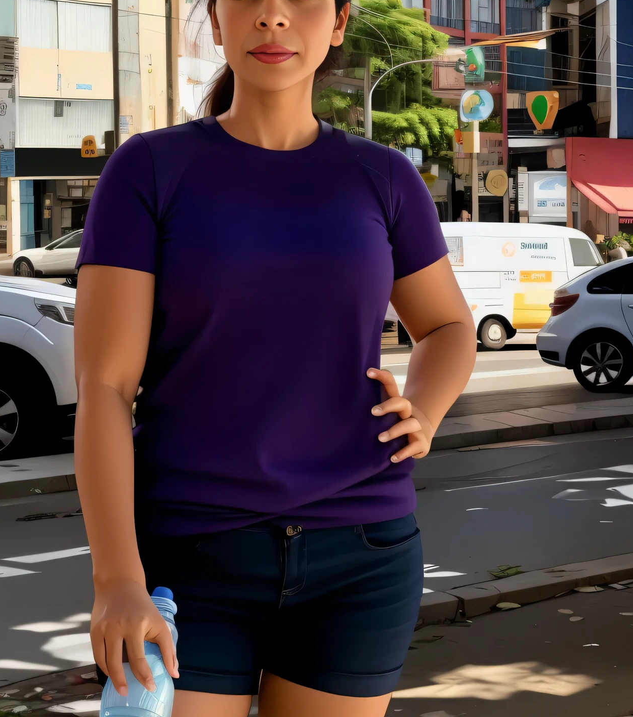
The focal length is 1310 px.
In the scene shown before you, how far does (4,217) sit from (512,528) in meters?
32.0

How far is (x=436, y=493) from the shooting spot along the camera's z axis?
890cm

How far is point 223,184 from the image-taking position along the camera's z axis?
70.8 inches

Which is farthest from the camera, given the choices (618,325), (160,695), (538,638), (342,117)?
(342,117)

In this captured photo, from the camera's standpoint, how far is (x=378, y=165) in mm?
1942

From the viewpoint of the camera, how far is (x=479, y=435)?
1157cm

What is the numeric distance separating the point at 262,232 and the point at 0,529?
618 centimetres

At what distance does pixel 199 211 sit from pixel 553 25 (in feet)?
156

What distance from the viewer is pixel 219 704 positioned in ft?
5.80

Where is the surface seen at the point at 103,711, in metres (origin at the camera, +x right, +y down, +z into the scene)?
(-0.27, 0.44, 1.66)

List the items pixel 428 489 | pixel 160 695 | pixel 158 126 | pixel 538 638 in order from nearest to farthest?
pixel 160 695, pixel 538 638, pixel 428 489, pixel 158 126

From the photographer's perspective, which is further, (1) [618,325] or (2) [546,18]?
(2) [546,18]

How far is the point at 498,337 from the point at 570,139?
19.3 metres

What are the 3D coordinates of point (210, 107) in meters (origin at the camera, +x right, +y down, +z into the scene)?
(-0.17, -0.39, 2.05)

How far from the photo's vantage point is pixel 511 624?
5.14m

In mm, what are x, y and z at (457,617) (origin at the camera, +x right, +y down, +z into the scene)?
(565, 1038, 5284)

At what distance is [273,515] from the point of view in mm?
1777

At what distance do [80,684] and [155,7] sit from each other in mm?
34311

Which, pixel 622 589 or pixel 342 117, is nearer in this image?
pixel 622 589

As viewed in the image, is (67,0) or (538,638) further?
(67,0)

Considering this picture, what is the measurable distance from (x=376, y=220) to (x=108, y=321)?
417mm

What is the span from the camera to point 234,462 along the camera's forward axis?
1753 millimetres

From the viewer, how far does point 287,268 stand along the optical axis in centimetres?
176
